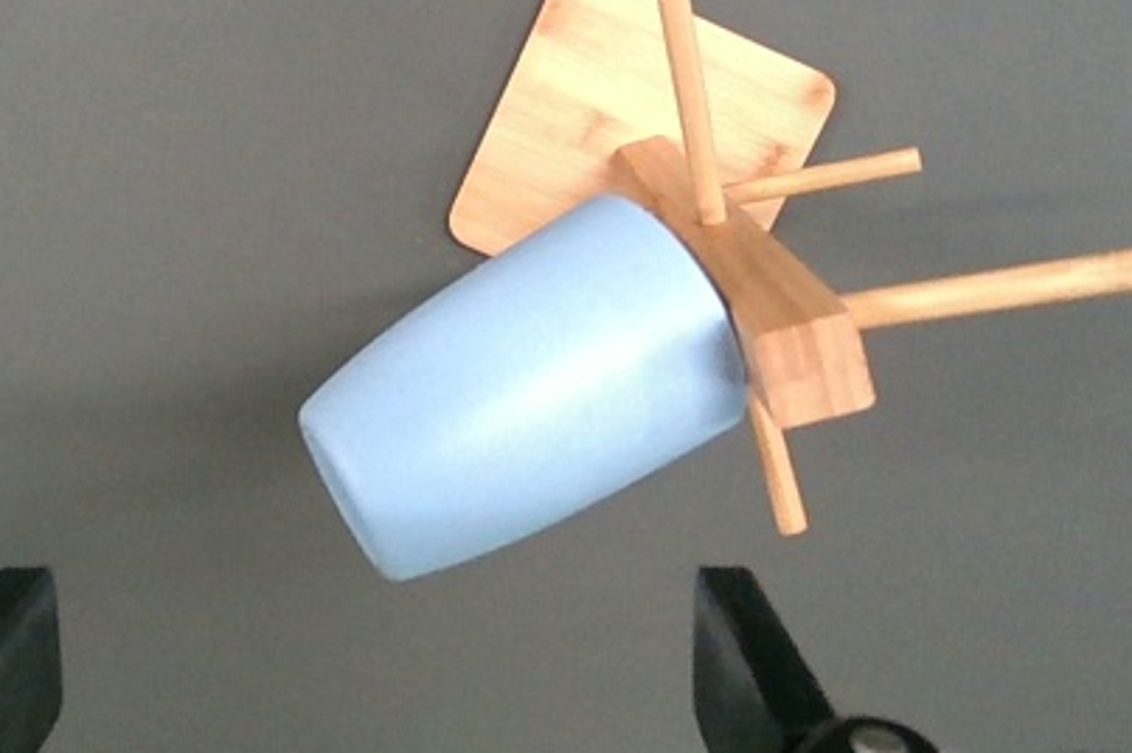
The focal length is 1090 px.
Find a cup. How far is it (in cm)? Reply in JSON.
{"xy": [577, 361], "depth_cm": 27.4}
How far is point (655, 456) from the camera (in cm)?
28.9
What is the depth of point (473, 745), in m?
0.665
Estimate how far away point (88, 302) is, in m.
0.626
